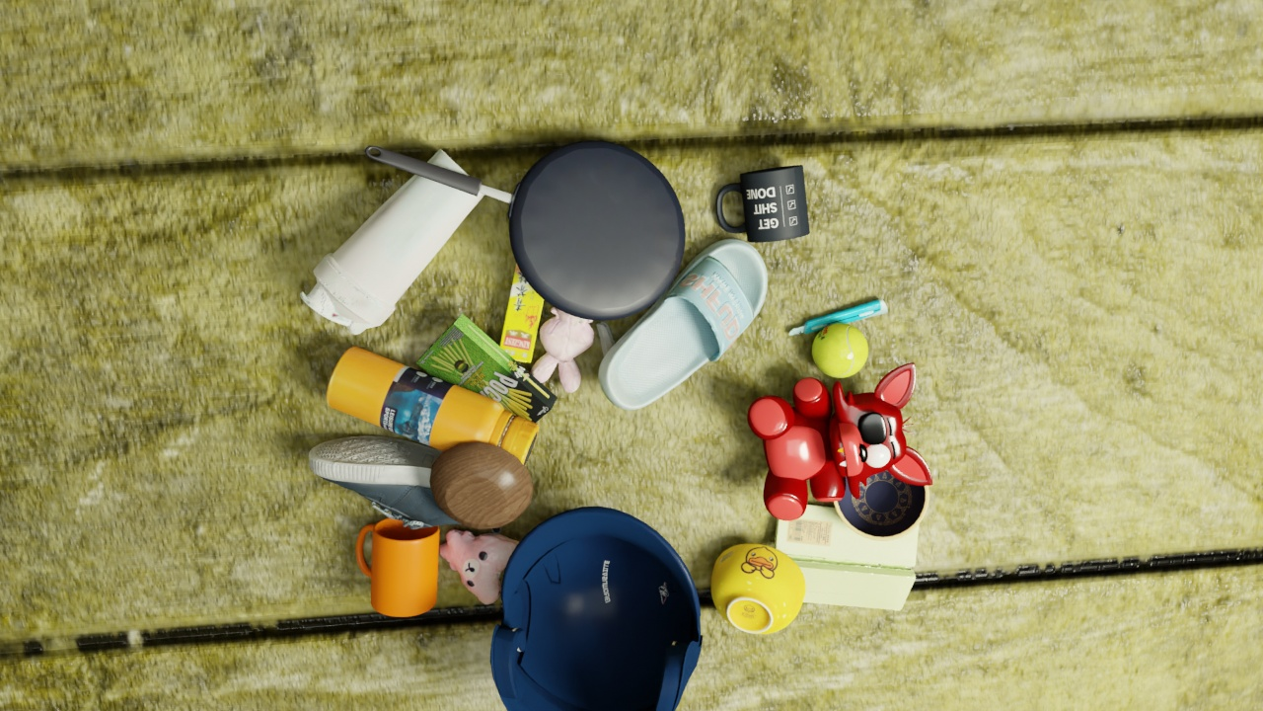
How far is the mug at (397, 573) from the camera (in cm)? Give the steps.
Edges: (397, 519), (397, 617)
True size: about 11.9 cm
Apparent size = 617 - 519 = 98 px
Focal length: about 910 px
Distance from the camera = focal length * true size / apparent size = 910 * 11.9 / 98 = 110.5 cm
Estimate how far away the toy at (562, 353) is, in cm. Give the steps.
Edges: (566, 312), (544, 382)
True size: about 8.6 cm
Apparent size = sqrt((566 - 544)^2 + (382 - 312)^2) = 73 px
Distance from the camera = focal length * true size / apparent size = 910 * 8.6 / 73 = 107.2 cm
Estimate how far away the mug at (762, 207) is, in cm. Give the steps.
Edges: (715, 203), (807, 203)
True size: about 10.5 cm
Apparent size = 807 - 715 = 92 px
Distance from the camera = focal length * true size / apparent size = 910 * 10.5 / 92 = 103.9 cm
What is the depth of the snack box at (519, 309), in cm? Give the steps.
Edges: (515, 266), (528, 363)
True size: about 11.4 cm
Apparent size = sqrt((528 - 515)^2 + (363 - 266)^2) = 98 px
Distance from the camera = focal length * true size / apparent size = 910 * 11.4 / 98 = 105.9 cm
